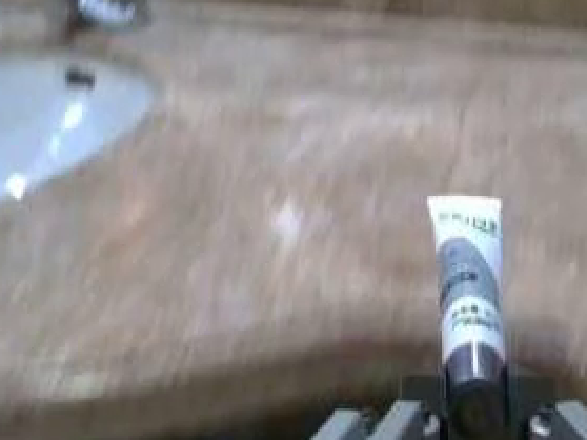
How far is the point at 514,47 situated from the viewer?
730 millimetres

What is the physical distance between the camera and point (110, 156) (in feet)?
2.197

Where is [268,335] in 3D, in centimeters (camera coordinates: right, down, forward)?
(-1.4, 5.5, 45.3)

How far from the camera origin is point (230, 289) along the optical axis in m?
0.488

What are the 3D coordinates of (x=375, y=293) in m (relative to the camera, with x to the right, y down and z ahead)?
(0.055, 0.037, 0.458)

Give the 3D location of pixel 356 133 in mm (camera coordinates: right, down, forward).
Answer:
(59, -60, 636)

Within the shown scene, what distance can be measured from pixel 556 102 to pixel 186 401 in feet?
1.303

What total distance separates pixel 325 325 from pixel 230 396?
71mm

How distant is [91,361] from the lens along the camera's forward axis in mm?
465

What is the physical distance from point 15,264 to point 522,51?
19.91 inches

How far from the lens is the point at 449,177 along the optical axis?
1.832 feet

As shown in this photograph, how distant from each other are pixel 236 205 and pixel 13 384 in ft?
0.597

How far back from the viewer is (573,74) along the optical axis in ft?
2.191

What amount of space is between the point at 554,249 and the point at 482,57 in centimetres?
29.7

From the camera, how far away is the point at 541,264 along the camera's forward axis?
1.484 ft

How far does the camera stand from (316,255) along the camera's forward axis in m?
0.505

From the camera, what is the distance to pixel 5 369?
1.563 feet

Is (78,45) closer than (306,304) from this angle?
No

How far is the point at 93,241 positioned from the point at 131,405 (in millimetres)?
131
